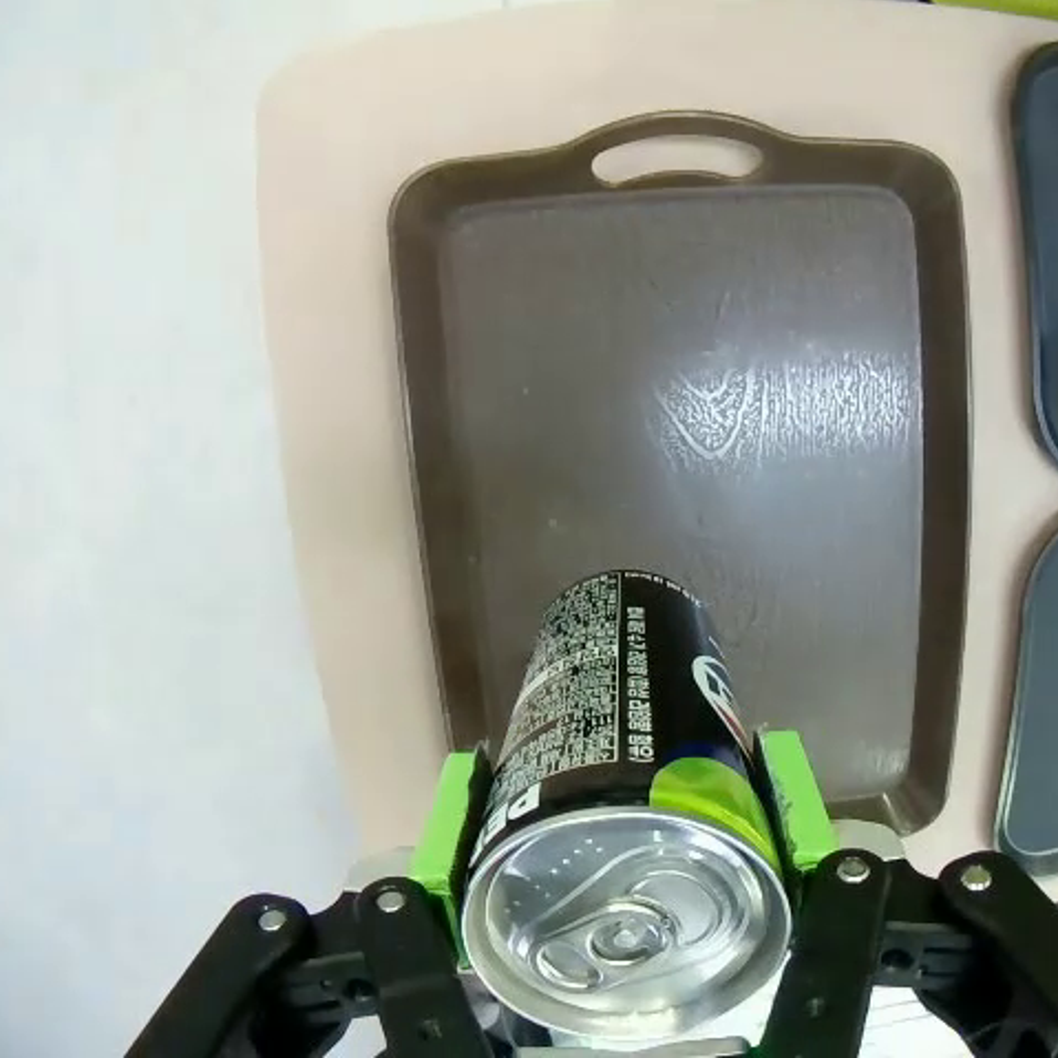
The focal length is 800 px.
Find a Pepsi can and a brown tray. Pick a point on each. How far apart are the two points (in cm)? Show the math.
Pepsi can: pixel (615, 663), depth ≈ 14.7 cm
Brown tray: pixel (676, 330), depth ≈ 38.8 cm
Gap across the image ≈ 14.0 cm
Depth gap = 38.8 - 14.7 = 24.1 cm
Total distance = √(gap across the image² + depth gap²) = √(14.0² + 24.1²) = 27.9 cm
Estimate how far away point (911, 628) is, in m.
0.435
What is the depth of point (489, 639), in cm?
43.1
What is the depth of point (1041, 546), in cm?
42.7
